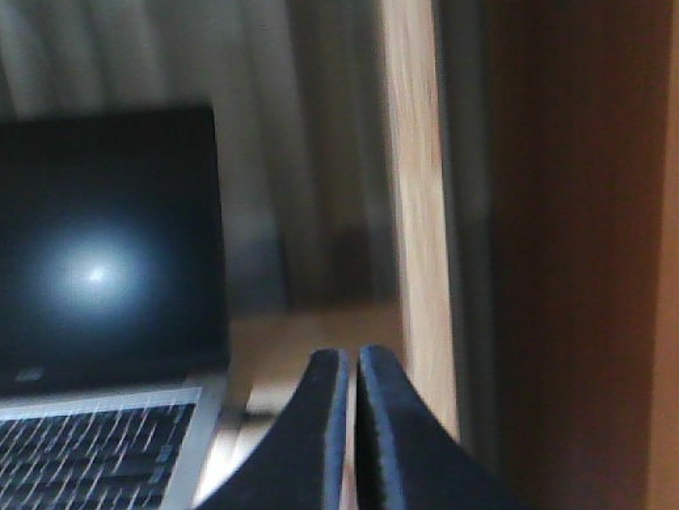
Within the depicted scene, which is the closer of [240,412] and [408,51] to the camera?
[408,51]

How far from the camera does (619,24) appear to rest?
0.384 metres

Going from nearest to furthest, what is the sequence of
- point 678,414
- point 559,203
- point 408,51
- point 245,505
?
point 245,505, point 408,51, point 678,414, point 559,203

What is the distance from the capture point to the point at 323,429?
8.7cm

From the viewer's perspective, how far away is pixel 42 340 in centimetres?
52.4

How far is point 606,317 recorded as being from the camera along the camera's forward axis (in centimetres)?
44.2

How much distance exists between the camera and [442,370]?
12.05 inches

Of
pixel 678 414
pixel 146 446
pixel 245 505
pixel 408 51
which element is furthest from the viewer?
pixel 146 446

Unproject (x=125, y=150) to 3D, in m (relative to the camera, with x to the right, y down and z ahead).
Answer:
(-0.174, -0.086, 0.530)

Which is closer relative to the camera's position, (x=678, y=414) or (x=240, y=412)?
(x=678, y=414)

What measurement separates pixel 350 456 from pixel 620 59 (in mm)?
317

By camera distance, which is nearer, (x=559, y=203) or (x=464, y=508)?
(x=464, y=508)

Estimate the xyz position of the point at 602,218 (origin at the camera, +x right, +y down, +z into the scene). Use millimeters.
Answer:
(175, -25, 431)

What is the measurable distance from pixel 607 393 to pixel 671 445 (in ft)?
0.228

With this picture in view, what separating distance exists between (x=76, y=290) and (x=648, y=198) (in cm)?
42.0

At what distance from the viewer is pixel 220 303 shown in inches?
20.38

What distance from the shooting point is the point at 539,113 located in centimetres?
55.0

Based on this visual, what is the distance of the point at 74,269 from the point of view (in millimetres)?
527

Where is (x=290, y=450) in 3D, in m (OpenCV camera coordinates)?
(-0.006, 0.024, 0.082)

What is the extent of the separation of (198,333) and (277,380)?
0.238 ft

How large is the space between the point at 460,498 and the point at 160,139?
1.638 ft

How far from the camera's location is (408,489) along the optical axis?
7.4cm

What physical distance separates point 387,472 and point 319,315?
564mm
